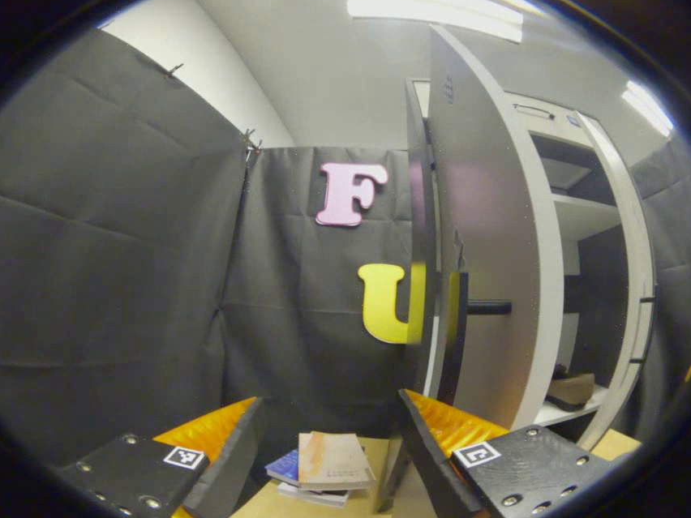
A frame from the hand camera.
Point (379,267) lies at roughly 102.8 cm from the camera.
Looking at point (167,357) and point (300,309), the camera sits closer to point (167,357).
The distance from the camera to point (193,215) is 91.4 cm.
